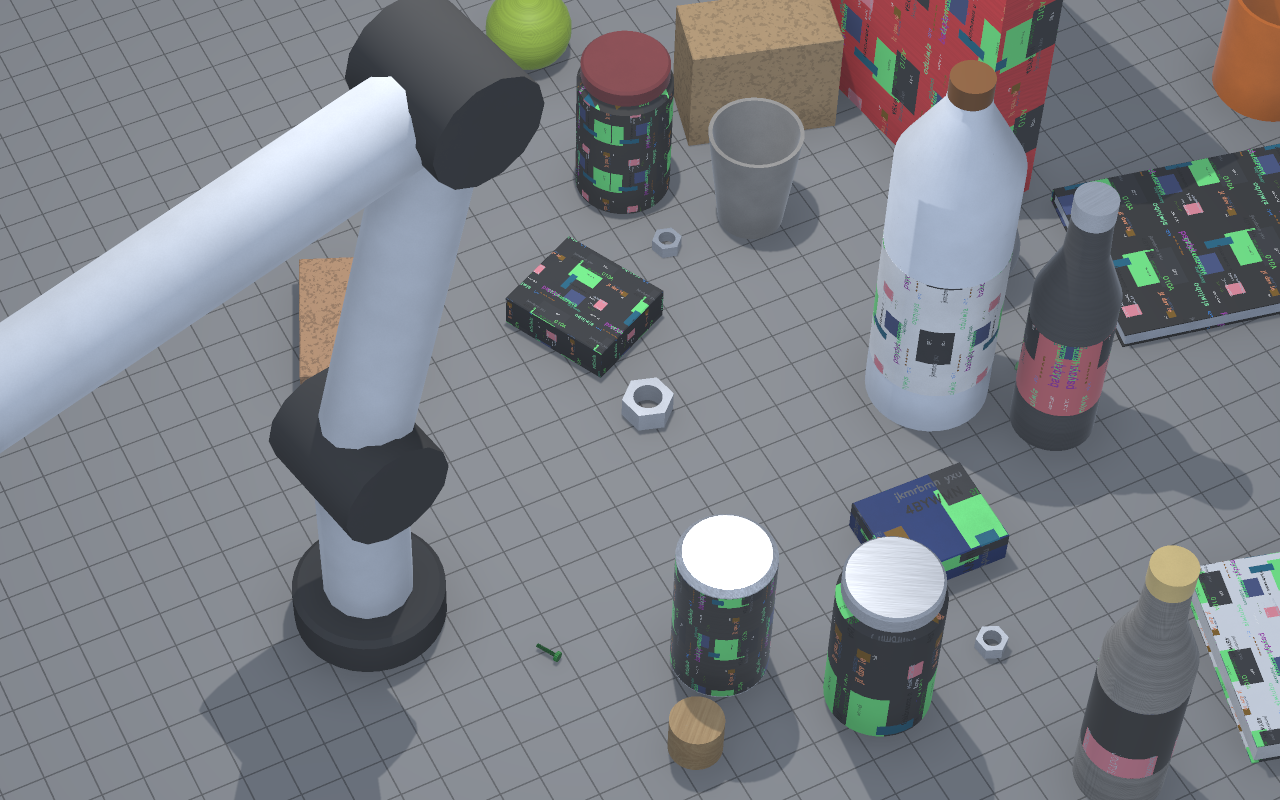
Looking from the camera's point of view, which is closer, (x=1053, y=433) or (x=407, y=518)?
(x=407, y=518)

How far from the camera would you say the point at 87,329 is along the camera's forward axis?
1.676m

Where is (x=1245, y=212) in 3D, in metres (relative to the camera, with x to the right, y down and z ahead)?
(0.450, -0.139, 2.301)

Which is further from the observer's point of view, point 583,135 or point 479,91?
point 583,135

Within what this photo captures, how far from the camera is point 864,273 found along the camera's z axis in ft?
7.458

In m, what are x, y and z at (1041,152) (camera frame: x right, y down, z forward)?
(0.305, -0.188, 2.352)

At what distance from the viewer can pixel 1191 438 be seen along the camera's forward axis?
218.5 centimetres

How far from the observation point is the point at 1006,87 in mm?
2207

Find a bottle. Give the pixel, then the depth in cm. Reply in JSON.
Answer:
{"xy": [945, 257], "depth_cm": 203.8}

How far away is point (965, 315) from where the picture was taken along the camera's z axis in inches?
82.13

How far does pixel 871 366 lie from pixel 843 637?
0.928 feet

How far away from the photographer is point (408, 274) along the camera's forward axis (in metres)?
1.805

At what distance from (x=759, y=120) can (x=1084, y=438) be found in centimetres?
33.6

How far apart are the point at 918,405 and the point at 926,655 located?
258 mm

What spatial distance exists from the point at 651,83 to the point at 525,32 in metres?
0.179

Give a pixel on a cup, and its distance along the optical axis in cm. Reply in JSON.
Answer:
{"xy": [754, 164], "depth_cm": 229.9}

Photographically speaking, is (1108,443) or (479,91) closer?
(479,91)

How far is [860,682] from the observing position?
197.6 centimetres

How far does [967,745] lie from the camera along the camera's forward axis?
2.023 m
